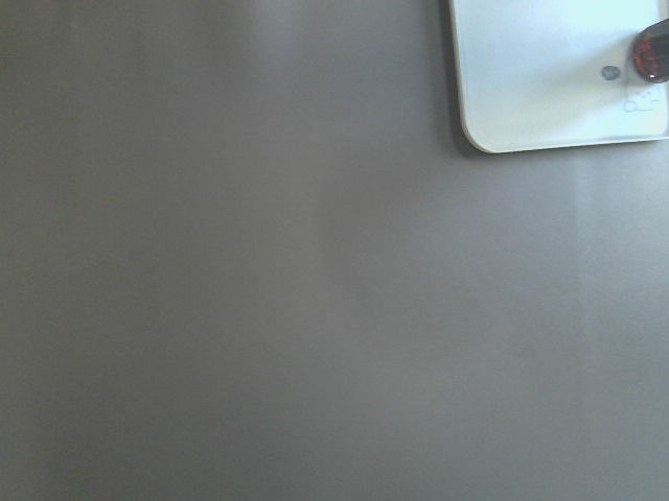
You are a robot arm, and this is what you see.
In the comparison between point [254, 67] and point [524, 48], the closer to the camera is point [254, 67].
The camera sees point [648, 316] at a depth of 0.520 m.
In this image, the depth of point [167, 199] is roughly 0.383 m.
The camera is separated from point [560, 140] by 0.494 m.
